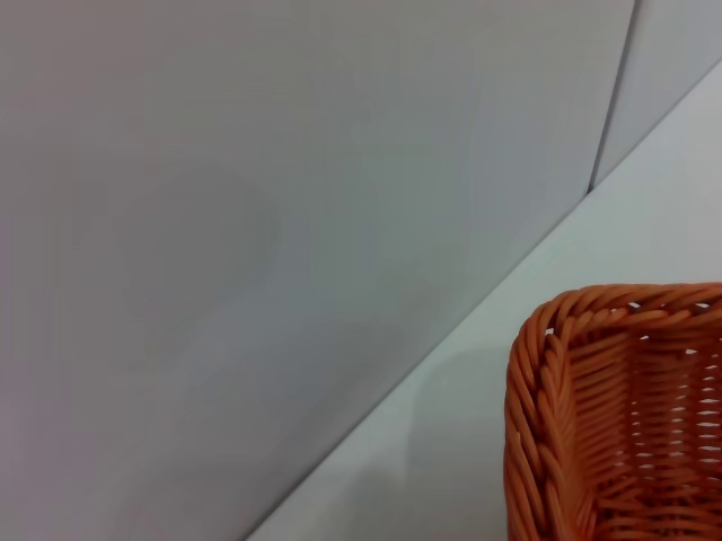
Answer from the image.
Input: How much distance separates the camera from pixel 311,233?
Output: About 19.8 centimetres from the camera.
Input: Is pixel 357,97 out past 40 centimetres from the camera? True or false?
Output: False.
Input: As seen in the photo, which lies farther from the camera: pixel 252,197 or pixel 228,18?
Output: Pixel 252,197, by depth.
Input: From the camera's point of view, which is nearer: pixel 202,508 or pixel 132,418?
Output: Pixel 132,418 is nearer.
